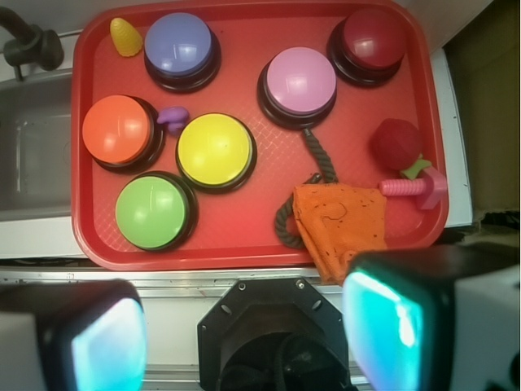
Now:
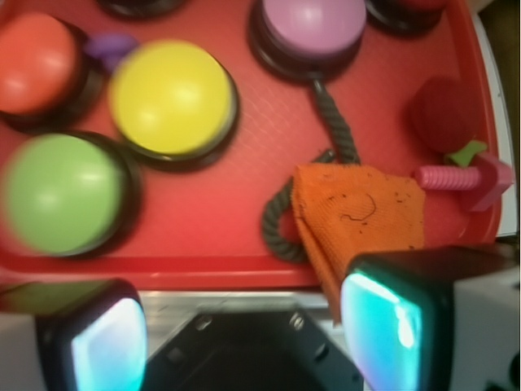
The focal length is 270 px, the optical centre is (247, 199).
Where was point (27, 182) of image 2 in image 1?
[129, 206]
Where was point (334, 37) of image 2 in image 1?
[315, 100]
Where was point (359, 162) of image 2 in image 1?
[337, 181]
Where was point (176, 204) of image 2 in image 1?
[218, 214]
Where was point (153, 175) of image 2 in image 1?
[202, 196]
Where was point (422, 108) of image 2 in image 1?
[378, 142]
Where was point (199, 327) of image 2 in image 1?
[238, 291]
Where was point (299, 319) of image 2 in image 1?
[302, 283]
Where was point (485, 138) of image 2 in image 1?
[432, 157]
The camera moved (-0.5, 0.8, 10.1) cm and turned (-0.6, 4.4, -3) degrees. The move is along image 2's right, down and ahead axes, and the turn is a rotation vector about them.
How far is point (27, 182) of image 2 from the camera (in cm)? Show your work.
Match in image 1: (129, 206)
Lens distortion: too large to triangulate
Depth ≈ 15.1 cm
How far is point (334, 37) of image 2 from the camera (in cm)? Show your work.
Match in image 1: (315, 100)
Lens distortion: too large to triangulate
Depth ≈ 17.1 cm
